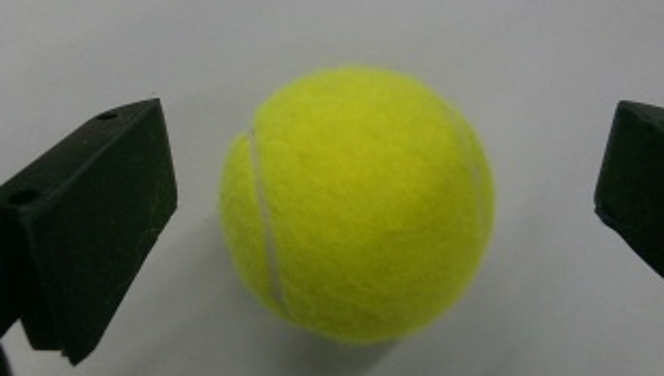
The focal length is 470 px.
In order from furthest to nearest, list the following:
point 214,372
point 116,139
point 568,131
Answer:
point 568,131
point 214,372
point 116,139

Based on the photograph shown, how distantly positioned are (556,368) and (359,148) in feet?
0.36

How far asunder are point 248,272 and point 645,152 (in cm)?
8.1

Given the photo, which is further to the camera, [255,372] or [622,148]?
[255,372]

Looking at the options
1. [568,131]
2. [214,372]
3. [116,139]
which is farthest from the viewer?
[568,131]

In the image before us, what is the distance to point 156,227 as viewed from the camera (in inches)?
3.55

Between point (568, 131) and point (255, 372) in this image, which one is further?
point (568, 131)

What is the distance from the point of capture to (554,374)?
0.15m

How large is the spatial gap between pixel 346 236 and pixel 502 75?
0.11 metres

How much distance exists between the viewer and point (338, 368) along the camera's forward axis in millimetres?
140

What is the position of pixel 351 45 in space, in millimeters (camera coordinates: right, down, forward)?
(7, -50, 161)

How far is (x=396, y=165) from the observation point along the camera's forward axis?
87mm

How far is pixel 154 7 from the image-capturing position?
15.8 centimetres

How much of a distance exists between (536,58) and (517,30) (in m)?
0.01

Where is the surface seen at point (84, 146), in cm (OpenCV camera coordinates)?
(-3.9, -0.7, 7.5)

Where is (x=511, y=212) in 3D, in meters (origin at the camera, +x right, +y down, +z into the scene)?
(0.061, 0.008, 0.154)

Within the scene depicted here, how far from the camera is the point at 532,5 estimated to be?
171 millimetres

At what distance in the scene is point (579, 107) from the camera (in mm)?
164

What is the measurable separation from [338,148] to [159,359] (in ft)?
0.29

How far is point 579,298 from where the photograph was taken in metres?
0.15

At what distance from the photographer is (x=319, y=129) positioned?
9.0cm

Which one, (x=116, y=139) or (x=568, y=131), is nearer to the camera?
(x=116, y=139)

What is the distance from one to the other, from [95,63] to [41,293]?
0.364ft
